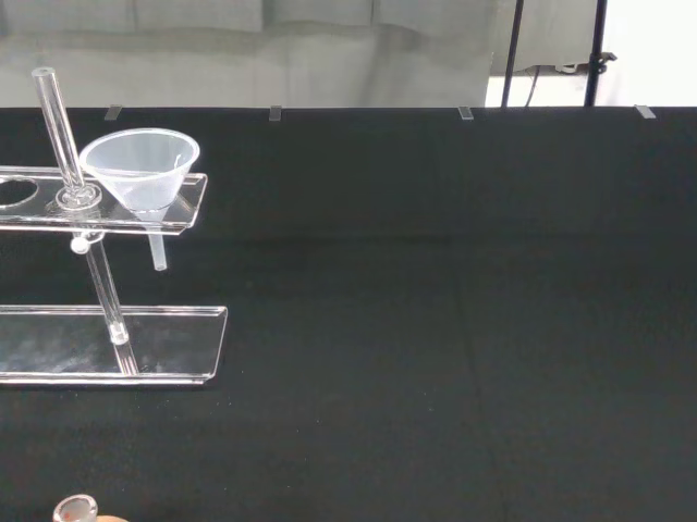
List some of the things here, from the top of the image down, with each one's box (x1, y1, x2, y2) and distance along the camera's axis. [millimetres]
1. clear acrylic funnel stand: [0, 67, 227, 385], 660 mm
2. glass tube: [32, 67, 100, 209], 543 mm
3. white plastic funnel: [80, 128, 199, 212], 564 mm
4. glass tube: [85, 239, 138, 375], 584 mm

